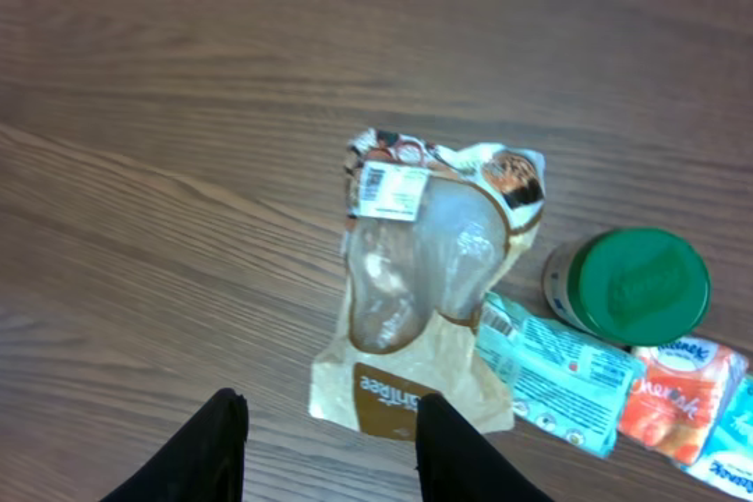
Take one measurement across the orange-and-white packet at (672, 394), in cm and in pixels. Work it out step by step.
True span ≈ 7.5 cm
Edge pixels: (647, 446), (701, 339)
Span in pixels = √((701 - 647)² + (446 - 339)²) = 120 px
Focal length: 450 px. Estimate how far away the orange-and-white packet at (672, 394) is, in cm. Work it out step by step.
Depth = focal length · true span / span in pixels = 450 · 7.5 / 120 = 28.1 cm
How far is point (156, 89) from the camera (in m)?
0.40
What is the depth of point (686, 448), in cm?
26.6
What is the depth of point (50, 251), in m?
0.41
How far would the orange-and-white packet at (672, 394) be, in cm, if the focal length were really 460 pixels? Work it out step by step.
Depth = focal length · true span / span in pixels = 460 · 7.5 / 120 = 28.8 cm
